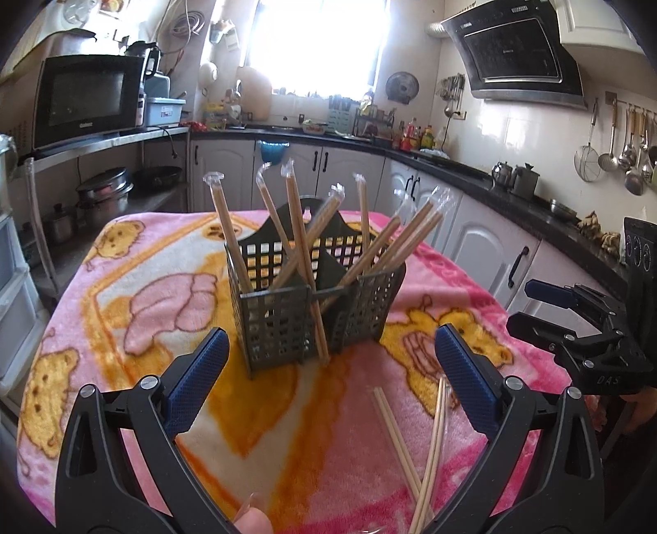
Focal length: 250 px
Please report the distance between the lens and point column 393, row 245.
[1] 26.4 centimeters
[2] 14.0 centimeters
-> [1]
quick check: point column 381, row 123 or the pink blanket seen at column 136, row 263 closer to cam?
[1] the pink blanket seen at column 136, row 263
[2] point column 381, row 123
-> [1]
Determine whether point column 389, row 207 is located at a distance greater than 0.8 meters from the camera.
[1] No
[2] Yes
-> [2]
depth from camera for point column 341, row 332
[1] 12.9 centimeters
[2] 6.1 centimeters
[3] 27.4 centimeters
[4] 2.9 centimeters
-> [3]
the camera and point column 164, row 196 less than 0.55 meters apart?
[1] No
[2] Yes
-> [1]
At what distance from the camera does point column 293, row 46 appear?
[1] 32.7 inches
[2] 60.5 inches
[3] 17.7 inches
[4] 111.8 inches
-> [2]
